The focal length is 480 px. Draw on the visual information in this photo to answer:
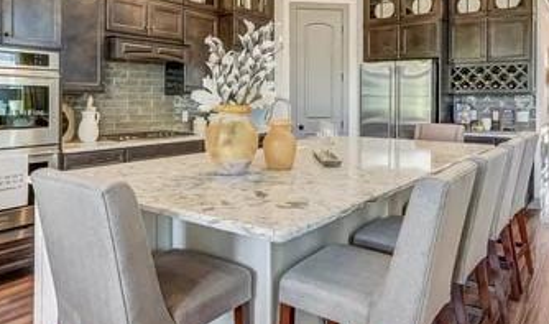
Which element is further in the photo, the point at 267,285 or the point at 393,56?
the point at 393,56

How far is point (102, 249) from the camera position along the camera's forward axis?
1.33 metres

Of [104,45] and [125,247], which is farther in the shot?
[104,45]

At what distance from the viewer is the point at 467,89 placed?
212 inches

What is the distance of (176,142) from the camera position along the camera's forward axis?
4.27 m

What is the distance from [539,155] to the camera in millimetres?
5535

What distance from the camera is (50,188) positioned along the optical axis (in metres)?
1.42

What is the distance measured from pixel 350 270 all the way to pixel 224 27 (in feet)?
12.5

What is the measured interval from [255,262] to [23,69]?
228 centimetres

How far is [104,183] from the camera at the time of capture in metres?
1.28

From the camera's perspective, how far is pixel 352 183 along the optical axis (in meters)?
1.92

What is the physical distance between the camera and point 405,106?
18.2ft

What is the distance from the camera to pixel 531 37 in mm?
4877

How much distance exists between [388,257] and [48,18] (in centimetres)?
275

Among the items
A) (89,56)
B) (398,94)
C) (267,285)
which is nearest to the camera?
(267,285)

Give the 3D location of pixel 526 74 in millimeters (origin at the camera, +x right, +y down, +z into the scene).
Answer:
(2729, -949, 5043)

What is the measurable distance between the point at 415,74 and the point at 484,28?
0.89 m

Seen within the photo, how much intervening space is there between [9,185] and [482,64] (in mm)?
4742

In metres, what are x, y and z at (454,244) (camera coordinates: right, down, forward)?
(0.61, 0.27, 1.62)

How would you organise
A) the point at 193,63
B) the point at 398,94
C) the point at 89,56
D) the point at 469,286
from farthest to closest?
the point at 398,94 → the point at 193,63 → the point at 89,56 → the point at 469,286

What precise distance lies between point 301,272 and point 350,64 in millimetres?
4514

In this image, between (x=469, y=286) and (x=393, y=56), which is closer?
(x=469, y=286)

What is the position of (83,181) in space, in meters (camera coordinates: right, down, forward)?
(-0.52, 0.05, 1.32)
